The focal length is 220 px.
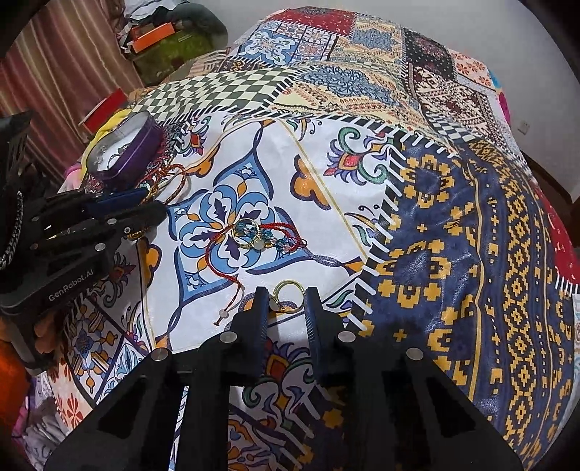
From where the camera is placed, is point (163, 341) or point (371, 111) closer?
point (163, 341)

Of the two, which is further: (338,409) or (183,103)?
(183,103)

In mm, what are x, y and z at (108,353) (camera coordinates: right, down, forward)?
(-128, 83, 110)

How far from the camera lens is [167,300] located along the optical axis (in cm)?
12.9

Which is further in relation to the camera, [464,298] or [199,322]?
[199,322]

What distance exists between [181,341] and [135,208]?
9.8 cm

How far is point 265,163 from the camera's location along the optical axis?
153 millimetres

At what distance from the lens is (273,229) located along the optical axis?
14.5cm

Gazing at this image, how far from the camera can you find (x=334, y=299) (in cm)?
11.8

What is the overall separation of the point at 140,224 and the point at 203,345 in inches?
4.35

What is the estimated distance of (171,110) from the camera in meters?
0.23

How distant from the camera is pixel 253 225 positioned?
0.486ft

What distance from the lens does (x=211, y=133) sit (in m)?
0.17

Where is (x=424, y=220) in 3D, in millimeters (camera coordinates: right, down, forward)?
(87, -12, 118)

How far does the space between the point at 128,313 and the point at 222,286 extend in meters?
0.08

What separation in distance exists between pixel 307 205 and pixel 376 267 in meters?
0.06

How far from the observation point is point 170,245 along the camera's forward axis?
0.480 ft

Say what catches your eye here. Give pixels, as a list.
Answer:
- thin red cord bracelet (254, 236)
- gold ring (286, 295)
